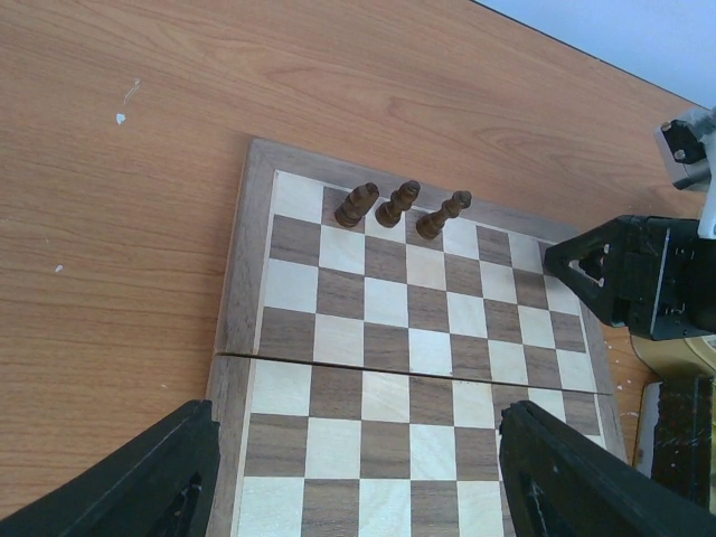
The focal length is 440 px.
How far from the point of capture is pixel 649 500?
55 millimetres

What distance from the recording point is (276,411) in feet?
0.748

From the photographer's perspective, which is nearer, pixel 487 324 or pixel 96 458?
pixel 96 458

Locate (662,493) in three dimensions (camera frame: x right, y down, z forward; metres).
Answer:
(0.041, 0.030, 0.058)

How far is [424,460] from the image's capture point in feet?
0.819

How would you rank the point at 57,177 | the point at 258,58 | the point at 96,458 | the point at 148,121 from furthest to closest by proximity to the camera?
the point at 258,58, the point at 148,121, the point at 57,177, the point at 96,458

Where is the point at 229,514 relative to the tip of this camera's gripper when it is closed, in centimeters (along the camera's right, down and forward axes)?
(-6.0, 7.9, 10.8)

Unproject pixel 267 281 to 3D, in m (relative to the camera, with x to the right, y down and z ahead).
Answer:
(-0.050, 0.007, 0.253)

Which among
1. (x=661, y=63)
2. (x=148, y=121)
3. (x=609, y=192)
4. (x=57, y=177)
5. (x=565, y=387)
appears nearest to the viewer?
(x=57, y=177)

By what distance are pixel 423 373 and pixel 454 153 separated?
21.2 cm

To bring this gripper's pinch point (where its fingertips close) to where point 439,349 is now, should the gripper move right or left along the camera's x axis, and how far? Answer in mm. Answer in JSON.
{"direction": "right", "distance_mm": 53}

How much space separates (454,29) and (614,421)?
0.404 metres

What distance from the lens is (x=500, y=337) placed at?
304mm

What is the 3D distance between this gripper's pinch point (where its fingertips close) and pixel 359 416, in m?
0.157

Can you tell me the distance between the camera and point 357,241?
28.7 cm

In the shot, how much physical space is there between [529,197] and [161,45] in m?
0.333

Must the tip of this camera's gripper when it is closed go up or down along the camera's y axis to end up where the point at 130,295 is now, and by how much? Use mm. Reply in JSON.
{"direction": "up", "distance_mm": 20}

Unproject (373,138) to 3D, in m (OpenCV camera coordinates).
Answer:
(0.015, -0.108, 0.360)

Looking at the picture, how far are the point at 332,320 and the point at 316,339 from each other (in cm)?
1.6

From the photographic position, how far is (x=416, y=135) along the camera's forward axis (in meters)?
0.381

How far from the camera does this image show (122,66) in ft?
0.969

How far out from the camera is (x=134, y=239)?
10.09 inches

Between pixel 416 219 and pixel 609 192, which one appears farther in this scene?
pixel 609 192

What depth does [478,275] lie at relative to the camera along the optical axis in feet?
1.039

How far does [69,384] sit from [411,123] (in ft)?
1.036

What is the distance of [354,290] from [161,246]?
0.119m

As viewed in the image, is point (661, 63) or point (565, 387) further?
point (661, 63)
